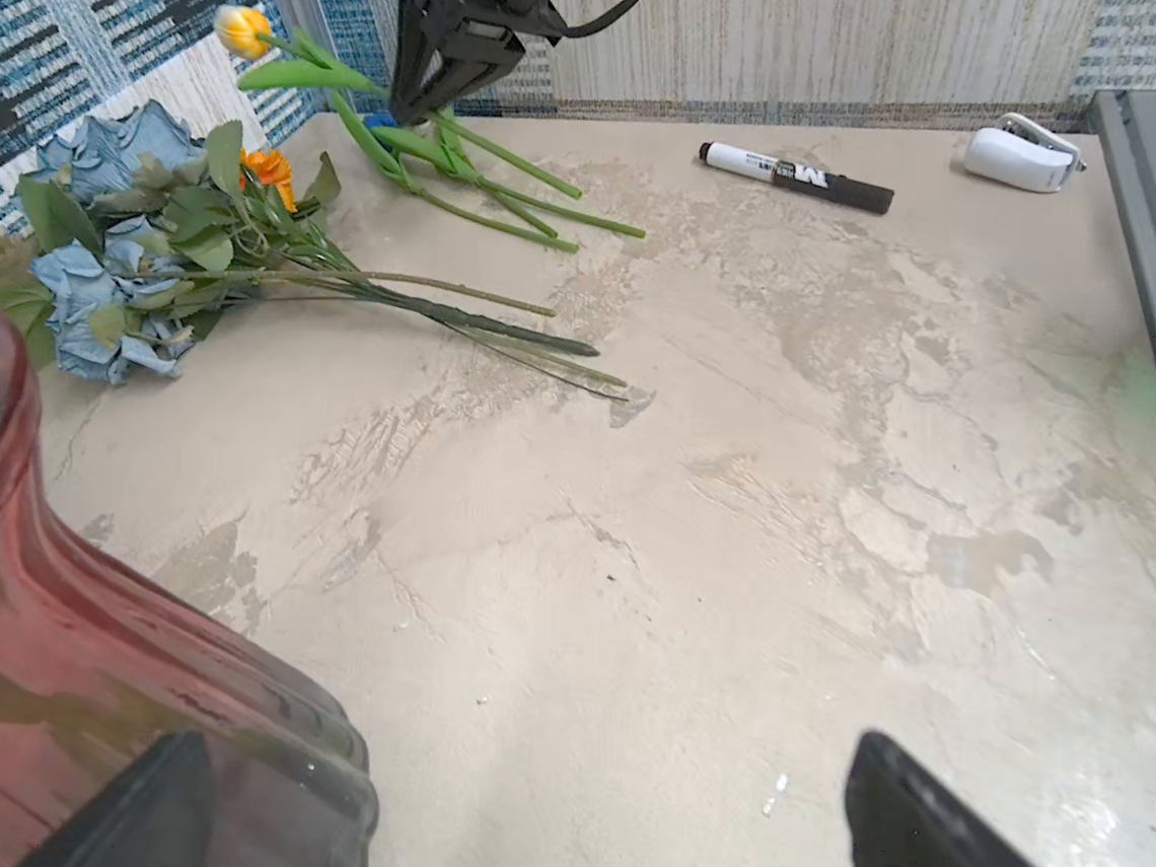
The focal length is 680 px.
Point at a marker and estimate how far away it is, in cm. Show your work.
Pixel: (759, 166)
Edges: (699, 151), (890, 203)
Apparent size = √((890 − 699)² + (203 − 151)²) = 198 px
Physical size ≈ 14.3 cm
Depth = focal length × physical size / apparent size = 680 × 14.3 / 198 = 49.1 cm
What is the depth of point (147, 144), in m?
0.45
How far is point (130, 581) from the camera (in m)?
0.18
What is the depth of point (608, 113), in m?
0.68
